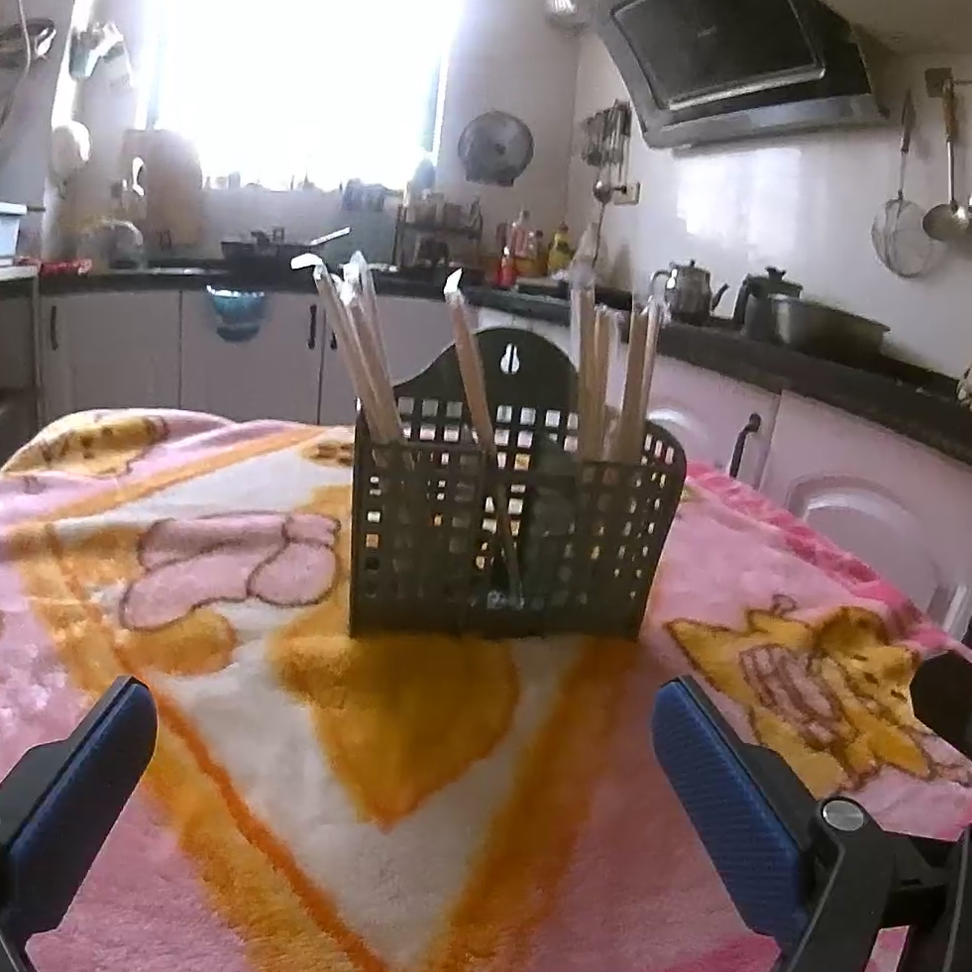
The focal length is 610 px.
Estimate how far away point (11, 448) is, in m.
1.488
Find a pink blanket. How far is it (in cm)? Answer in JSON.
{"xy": [398, 882], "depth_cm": 18.5}
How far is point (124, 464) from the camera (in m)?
0.542
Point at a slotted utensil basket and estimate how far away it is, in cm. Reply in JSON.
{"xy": [591, 524], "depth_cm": 31.8}
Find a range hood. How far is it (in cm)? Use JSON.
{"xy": [690, 50], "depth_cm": 111.0}
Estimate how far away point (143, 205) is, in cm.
172.0
